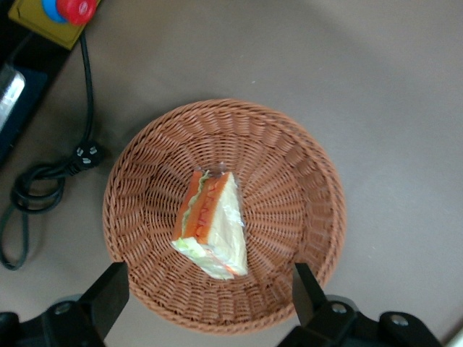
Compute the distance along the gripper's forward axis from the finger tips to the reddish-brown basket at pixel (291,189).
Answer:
8.2in from the fingertips.
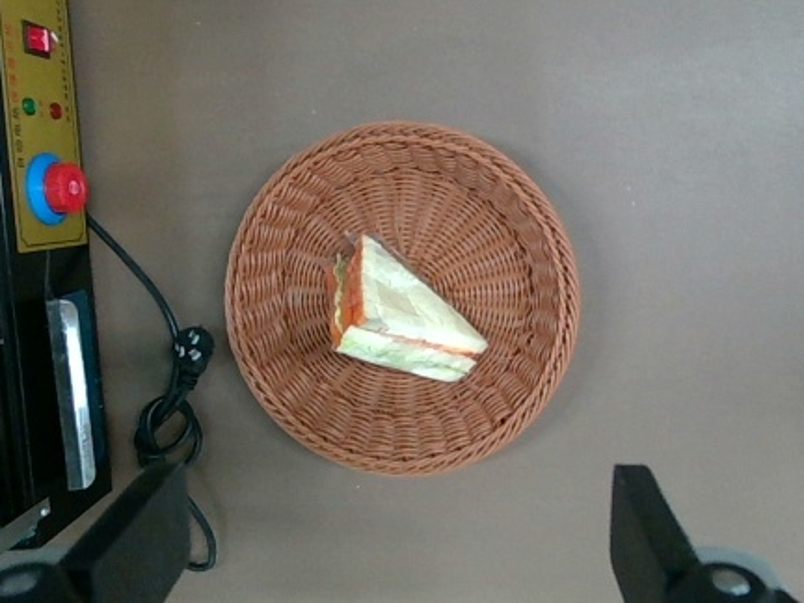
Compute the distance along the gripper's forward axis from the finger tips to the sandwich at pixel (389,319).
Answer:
14.2in from the fingertips.
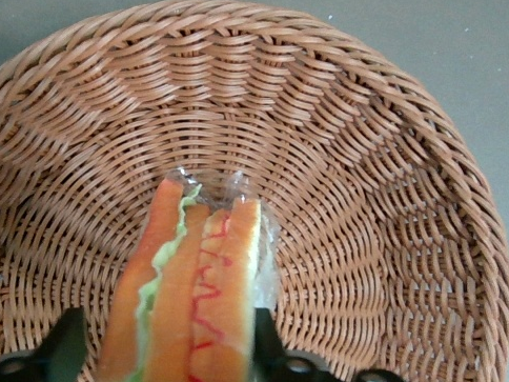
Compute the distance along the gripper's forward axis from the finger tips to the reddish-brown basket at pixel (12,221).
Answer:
2.1in from the fingertips.
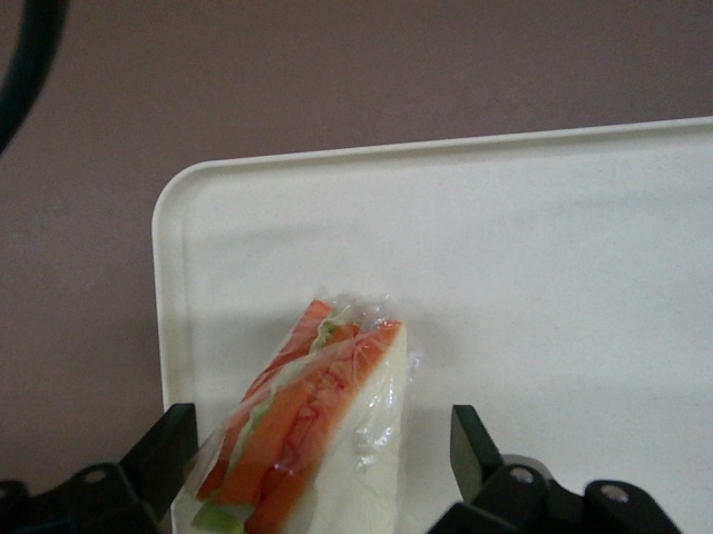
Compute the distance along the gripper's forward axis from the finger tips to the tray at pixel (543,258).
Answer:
2.3in from the fingertips.
